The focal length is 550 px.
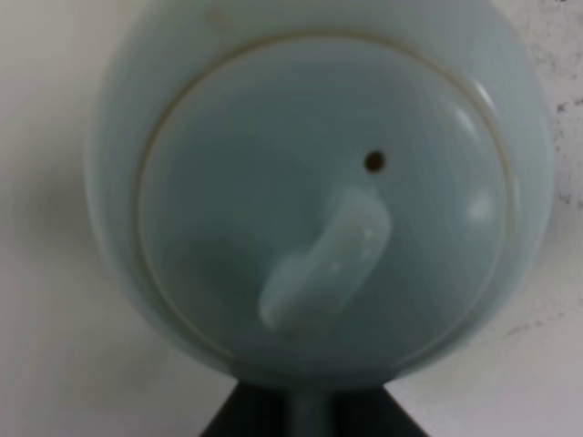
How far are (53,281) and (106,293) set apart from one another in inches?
0.66

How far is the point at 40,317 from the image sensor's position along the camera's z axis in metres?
0.171

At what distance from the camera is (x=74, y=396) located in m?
0.172

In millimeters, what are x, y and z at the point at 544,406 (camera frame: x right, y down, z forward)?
(73, 54, 164)

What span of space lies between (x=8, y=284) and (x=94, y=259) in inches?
1.10

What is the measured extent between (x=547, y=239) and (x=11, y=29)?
0.557 ft

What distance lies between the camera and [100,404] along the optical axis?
17.2 centimetres

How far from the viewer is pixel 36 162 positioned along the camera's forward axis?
0.553 feet

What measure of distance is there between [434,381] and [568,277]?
4.9cm

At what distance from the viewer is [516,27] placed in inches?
6.20

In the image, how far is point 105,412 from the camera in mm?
172

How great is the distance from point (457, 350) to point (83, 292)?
0.374 ft

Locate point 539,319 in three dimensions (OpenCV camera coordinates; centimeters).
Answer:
(7.1, 2.8, 16.3)

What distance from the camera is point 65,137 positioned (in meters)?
0.168

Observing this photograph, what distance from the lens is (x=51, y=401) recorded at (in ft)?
0.566

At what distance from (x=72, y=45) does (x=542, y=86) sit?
13.7 cm

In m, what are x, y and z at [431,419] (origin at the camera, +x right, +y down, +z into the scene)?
(0.040, 0.059, 0.166)

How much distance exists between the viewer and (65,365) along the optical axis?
0.563 ft
